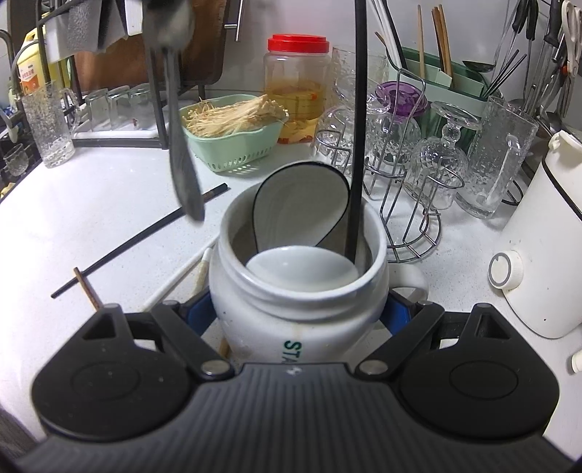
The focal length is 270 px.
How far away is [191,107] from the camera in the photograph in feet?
1.149

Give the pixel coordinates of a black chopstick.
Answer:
(358,127)

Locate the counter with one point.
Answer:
(91,203)

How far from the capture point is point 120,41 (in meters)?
0.335

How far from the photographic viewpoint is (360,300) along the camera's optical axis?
0.281 feet

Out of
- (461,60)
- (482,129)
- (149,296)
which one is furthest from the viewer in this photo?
(461,60)

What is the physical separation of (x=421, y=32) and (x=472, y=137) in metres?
0.170

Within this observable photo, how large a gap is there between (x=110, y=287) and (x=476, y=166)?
435mm

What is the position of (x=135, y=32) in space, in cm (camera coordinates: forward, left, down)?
(26.0, 22.8, -27.5)

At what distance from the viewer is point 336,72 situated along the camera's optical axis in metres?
0.338

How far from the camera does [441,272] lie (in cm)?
24.4

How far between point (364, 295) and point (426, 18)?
45.7 cm

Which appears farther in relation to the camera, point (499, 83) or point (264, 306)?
point (499, 83)

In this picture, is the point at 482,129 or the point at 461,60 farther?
the point at 461,60

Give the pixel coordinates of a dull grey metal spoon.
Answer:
(183, 145)

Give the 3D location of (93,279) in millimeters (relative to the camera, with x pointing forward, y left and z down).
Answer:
(207, 199, 55)

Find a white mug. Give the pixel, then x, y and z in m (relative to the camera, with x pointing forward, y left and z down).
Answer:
[291,320], at (0.080, 0.001, 0.030)

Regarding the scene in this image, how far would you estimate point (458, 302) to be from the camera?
21.8cm

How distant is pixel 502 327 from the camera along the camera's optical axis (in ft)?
0.205

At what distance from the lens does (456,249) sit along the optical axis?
268mm

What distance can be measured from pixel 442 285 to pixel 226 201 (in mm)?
252
